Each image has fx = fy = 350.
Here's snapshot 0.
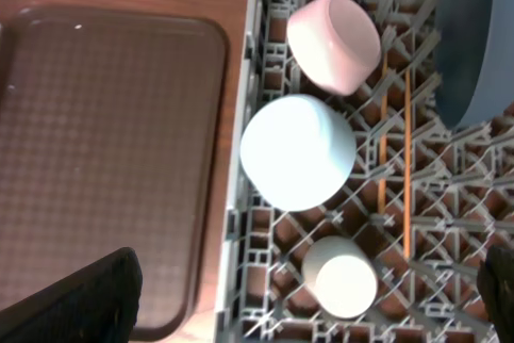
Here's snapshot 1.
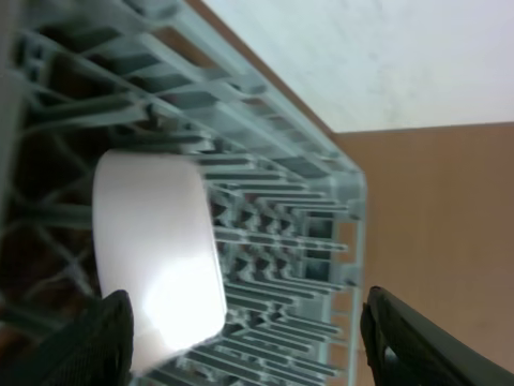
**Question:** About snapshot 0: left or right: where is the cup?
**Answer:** right

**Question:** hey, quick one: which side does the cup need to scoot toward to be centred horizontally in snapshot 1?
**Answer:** right

